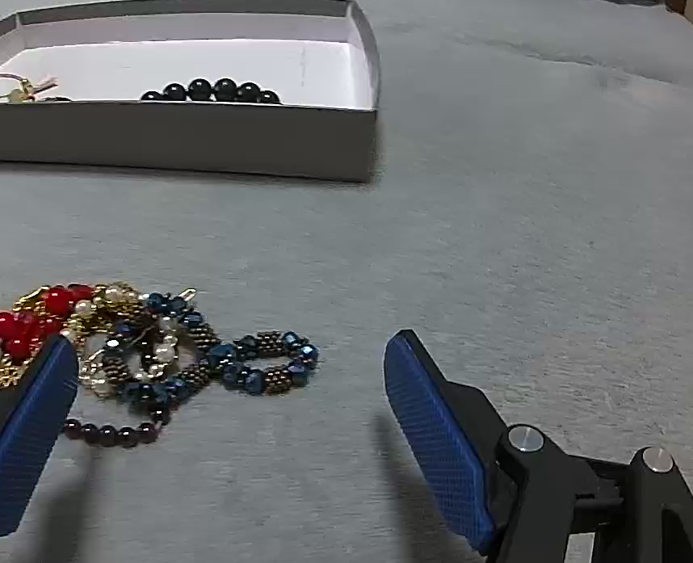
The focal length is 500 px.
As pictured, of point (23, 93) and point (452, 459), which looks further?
point (23, 93)

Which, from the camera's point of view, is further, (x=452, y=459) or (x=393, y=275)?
(x=393, y=275)

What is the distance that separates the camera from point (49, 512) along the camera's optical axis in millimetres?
105

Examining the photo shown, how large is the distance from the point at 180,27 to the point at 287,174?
0.209 meters

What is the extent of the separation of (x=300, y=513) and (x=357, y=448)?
25 millimetres

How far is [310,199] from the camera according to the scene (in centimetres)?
21.2

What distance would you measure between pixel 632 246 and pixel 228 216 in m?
0.188

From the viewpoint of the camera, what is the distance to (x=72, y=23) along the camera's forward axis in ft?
1.043

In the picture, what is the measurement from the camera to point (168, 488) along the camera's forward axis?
0.119 m

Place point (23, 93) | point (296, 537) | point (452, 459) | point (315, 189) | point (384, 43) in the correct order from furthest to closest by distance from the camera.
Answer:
point (384, 43) > point (23, 93) > point (315, 189) > point (296, 537) > point (452, 459)

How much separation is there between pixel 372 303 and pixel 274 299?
3.4 cm

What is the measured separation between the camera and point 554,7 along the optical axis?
0.552 meters

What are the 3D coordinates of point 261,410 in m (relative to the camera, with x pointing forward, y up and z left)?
(0.141, -0.038, 0.023)

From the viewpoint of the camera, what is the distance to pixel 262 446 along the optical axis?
132 millimetres

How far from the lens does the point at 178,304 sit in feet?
0.487

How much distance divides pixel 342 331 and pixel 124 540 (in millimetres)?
93

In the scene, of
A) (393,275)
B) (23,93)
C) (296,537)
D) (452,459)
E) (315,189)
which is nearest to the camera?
(452,459)

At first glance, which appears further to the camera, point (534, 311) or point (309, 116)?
point (309, 116)

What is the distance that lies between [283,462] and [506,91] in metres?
0.291

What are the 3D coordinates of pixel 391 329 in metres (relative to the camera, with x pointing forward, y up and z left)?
(0.166, -0.016, -0.015)

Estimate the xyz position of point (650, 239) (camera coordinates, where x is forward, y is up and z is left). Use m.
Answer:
(0.215, 0.014, -0.155)

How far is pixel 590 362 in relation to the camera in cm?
16.2

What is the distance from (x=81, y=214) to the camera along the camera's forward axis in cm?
19.0
